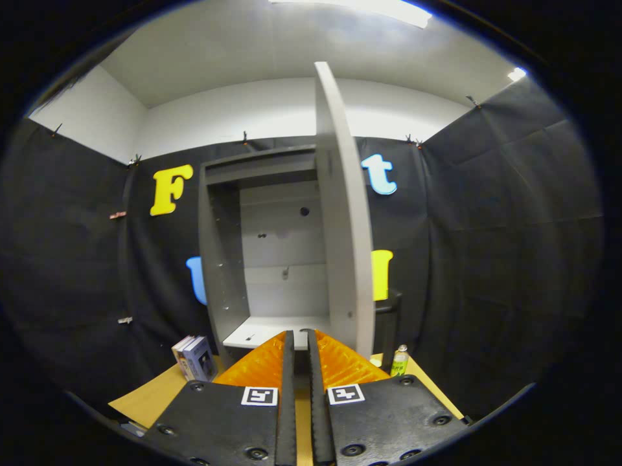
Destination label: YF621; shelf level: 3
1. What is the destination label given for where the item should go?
YF621
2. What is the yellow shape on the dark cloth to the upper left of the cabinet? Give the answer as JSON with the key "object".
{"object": "letter F"}
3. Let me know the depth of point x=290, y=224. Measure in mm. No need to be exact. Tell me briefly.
Looks like 828 mm.
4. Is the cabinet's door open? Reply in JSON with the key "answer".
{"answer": "yes"}
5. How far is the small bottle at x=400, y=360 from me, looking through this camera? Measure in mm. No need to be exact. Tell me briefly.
Depth: 617 mm.
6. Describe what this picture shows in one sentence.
A wide-angle view over a gripper shows a tall grey cabinet with its door open, standing against black cloth with large colored letters on it.
